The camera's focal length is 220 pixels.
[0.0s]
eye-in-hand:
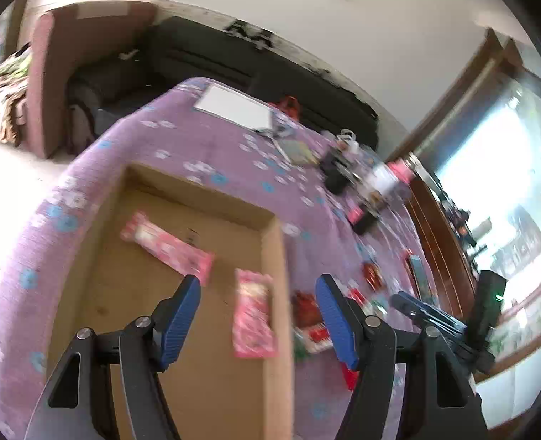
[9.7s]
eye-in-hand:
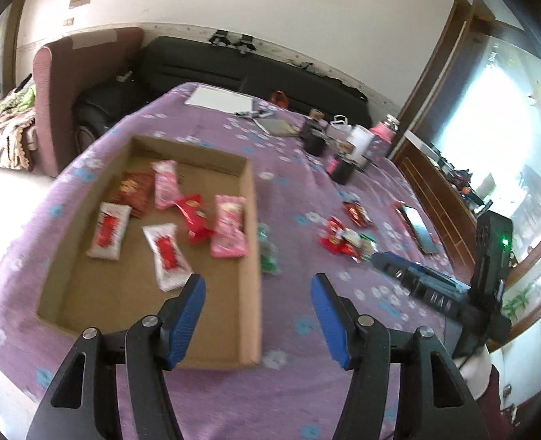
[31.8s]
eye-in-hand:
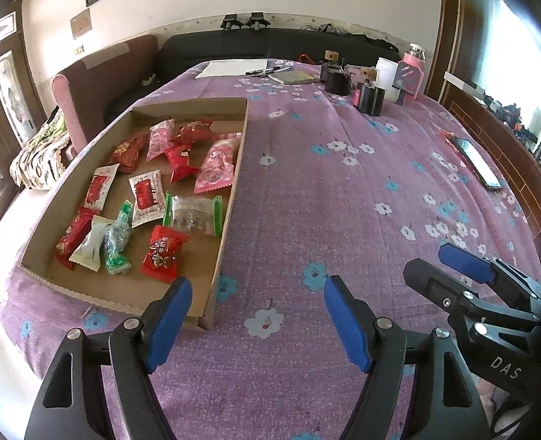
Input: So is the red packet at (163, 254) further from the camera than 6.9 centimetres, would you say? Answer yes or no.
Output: Yes
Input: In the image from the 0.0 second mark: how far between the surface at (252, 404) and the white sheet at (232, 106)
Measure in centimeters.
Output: Approximately 58.0 centimetres
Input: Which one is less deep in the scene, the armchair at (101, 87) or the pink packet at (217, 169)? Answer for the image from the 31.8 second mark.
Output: The pink packet
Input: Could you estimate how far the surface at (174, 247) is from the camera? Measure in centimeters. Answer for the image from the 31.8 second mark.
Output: Approximately 15.1 centimetres
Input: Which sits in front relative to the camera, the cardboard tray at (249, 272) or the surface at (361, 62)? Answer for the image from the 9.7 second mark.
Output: The cardboard tray at (249, 272)
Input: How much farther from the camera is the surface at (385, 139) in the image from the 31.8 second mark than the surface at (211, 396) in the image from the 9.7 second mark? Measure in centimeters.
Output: 16.7 centimetres
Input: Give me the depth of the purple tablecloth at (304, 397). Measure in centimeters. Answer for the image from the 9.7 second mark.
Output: Approximately 16.9 centimetres
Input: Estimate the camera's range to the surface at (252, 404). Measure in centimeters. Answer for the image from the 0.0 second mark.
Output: Approximately 15.9 centimetres
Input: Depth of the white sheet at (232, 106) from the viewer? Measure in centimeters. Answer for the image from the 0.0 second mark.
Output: Approximately 49.4 centimetres
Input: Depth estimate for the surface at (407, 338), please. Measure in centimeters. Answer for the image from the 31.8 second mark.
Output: Approximately 6.6 centimetres
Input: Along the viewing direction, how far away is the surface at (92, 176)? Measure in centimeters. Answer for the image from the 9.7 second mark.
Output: Approximately 23.5 centimetres
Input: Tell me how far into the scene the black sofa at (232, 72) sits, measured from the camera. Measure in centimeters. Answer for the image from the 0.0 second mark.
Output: Approximately 115.3 centimetres
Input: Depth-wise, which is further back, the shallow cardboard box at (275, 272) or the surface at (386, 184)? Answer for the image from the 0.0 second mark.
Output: The surface at (386, 184)
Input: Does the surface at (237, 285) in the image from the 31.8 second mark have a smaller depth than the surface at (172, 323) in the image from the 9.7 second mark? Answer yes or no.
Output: No
